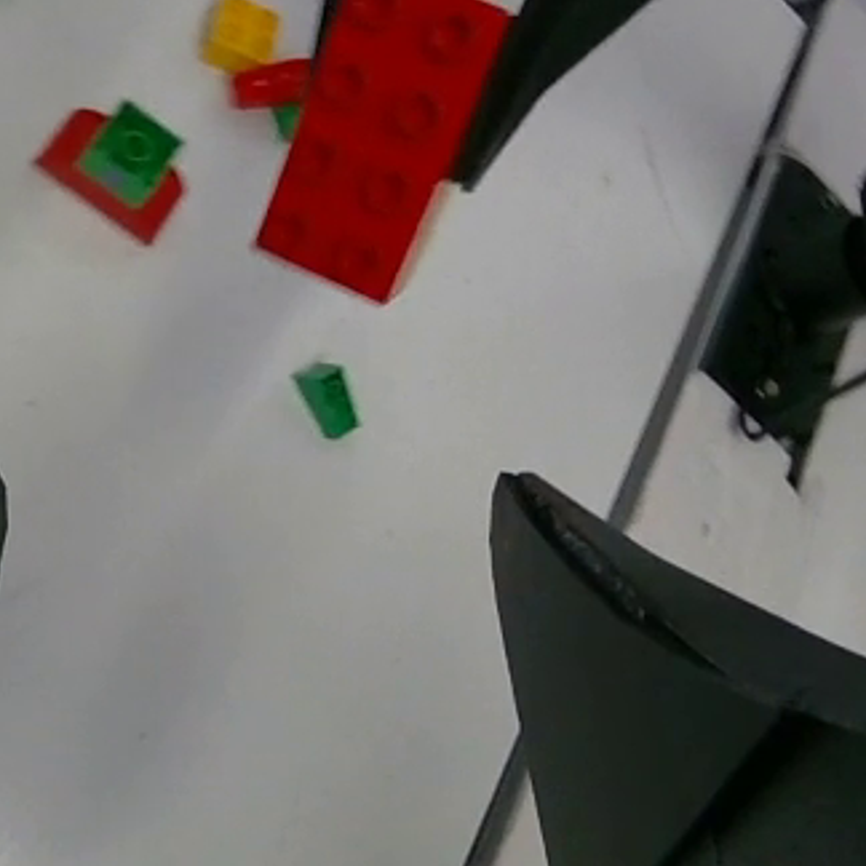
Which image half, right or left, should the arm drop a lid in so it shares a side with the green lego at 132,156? left
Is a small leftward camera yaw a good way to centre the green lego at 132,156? yes
